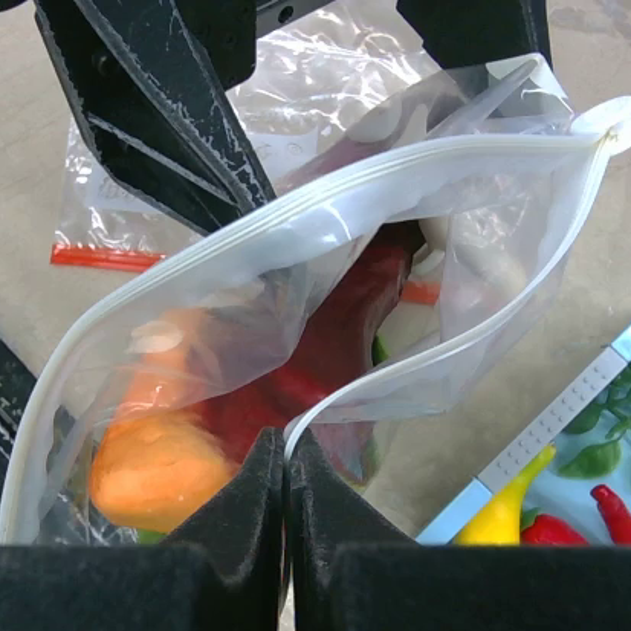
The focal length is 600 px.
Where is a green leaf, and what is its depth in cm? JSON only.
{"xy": [598, 459], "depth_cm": 31.7}
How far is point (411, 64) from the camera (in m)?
0.350
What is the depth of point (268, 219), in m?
0.113
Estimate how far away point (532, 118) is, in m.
0.171
